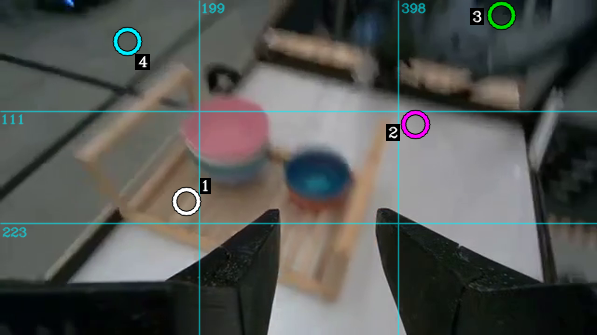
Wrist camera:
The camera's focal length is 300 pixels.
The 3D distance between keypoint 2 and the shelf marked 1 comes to 0.56 metres.
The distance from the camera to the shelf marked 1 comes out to 0.57 metres.
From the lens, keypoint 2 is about 0.75 metres away.
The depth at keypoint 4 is 2.68 metres.
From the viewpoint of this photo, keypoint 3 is 2.27 metres away.
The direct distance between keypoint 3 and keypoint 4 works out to 3.10 metres.
